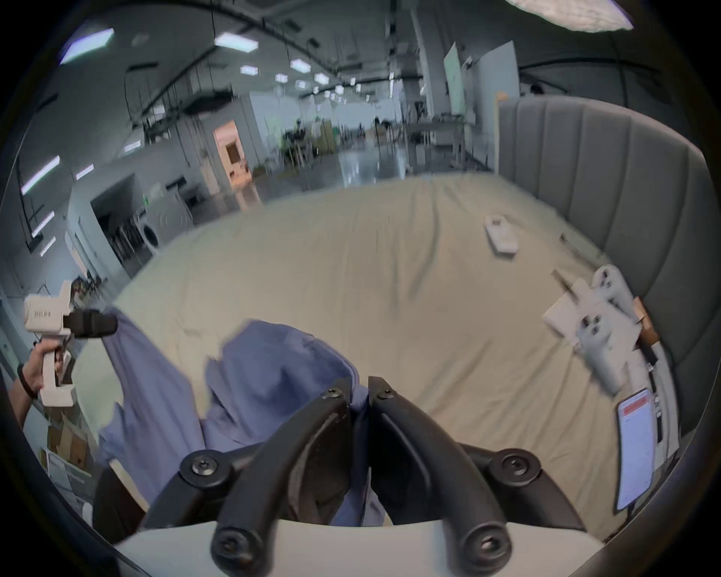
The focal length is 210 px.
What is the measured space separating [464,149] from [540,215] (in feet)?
11.200

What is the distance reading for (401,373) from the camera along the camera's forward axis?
233 millimetres

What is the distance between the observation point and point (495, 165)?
2.366ft

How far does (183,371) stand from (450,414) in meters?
0.417

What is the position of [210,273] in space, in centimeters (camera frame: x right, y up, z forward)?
(-42.8, 4.4, 50.8)

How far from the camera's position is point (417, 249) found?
40.3cm

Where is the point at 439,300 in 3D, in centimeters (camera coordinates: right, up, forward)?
(11.7, -1.7, 30.2)

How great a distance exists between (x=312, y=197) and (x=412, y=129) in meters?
2.387

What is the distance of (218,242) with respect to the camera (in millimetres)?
681

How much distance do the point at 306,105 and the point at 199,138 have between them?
3834 mm

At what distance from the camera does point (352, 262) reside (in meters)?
0.411

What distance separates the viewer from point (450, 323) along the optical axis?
26.9 centimetres

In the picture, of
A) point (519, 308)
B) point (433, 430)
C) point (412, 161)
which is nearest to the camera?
point (433, 430)

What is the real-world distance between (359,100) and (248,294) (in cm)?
718.3

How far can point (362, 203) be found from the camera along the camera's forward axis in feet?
2.126

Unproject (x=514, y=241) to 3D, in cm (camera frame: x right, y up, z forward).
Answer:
(31.8, 9.7, 36.0)

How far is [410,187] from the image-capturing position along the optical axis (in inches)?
27.66

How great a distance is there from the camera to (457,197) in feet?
1.867

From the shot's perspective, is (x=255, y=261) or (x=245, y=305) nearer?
(x=245, y=305)

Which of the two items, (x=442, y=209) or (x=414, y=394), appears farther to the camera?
(x=442, y=209)

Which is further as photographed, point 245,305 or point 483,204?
point 483,204

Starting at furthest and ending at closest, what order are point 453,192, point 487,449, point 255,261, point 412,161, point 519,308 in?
point 412,161 → point 453,192 → point 255,261 → point 519,308 → point 487,449

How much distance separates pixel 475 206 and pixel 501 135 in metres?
0.475
